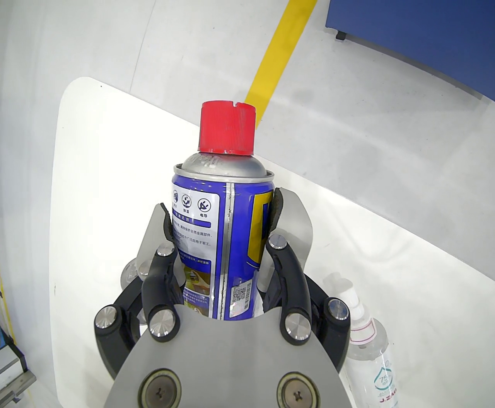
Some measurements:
Would you be wrong to say the white spray bottle at 370,370 is in neither the centre nor the left of the picture?

No.

Passing an item from the spot of the white spray bottle at 370,370 to the spot of the red ribbed cap at 227,125, which image direction does it move: right or left?

Left.

